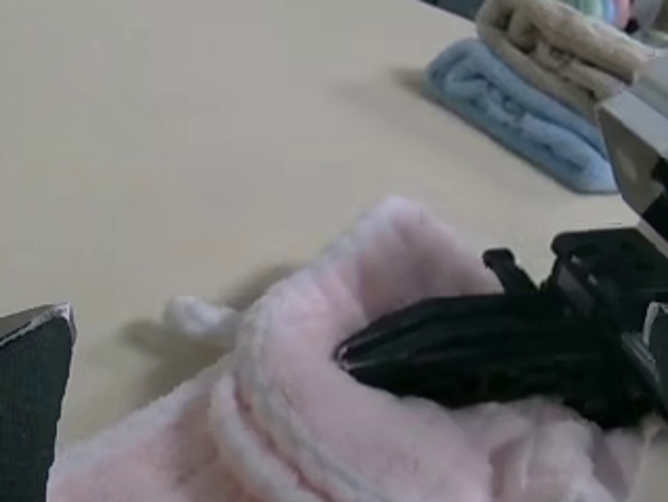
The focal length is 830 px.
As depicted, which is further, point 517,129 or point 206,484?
point 517,129

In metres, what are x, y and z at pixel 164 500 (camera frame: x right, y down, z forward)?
(-0.039, 0.058, 0.188)

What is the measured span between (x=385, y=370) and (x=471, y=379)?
0.026 m

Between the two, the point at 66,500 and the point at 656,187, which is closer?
the point at 66,500

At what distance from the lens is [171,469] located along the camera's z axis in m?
0.197

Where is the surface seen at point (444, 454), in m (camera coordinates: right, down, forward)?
(0.029, 0.054, 0.221)

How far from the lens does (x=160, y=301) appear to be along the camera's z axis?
26.1cm

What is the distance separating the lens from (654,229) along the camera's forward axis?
0.870ft

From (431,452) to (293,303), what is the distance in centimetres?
5.8

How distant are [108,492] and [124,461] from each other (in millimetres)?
11

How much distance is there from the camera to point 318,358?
0.236 metres

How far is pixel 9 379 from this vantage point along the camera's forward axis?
8.2cm

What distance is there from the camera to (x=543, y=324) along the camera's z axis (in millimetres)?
260

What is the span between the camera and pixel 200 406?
218 millimetres

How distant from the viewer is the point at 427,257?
0.293 meters

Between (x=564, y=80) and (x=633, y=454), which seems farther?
(x=564, y=80)

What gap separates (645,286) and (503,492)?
0.280ft
